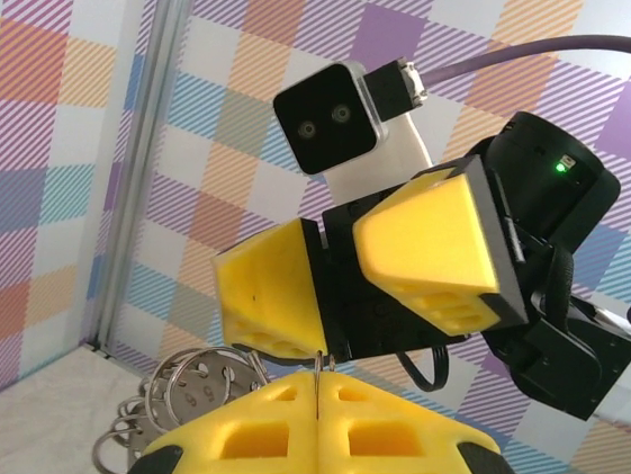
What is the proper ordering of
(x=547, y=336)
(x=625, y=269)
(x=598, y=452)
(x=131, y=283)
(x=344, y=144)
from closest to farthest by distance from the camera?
1. (x=344, y=144)
2. (x=547, y=336)
3. (x=625, y=269)
4. (x=598, y=452)
5. (x=131, y=283)

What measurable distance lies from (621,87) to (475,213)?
575mm

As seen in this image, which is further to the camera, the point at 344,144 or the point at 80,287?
the point at 80,287

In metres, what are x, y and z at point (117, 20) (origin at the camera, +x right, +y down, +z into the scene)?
(-0.278, -0.303, 0.609)

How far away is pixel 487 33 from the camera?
1.889 ft

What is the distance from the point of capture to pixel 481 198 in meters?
0.13

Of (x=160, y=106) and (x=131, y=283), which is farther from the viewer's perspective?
(x=131, y=283)

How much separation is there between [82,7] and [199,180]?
0.968ft

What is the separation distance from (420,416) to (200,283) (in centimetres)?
75.3

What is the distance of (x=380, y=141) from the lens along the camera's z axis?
196mm

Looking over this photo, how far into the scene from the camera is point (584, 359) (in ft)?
0.77

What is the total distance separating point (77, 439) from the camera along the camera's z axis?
0.62 meters

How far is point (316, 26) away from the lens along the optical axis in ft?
2.09

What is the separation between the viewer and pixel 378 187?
207mm

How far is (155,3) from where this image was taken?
0.66m

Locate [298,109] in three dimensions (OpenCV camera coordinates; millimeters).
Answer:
(-8, -58, 202)

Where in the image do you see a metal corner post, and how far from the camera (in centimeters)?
(146, 151), 73.9 centimeters

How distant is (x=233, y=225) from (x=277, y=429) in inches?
27.20
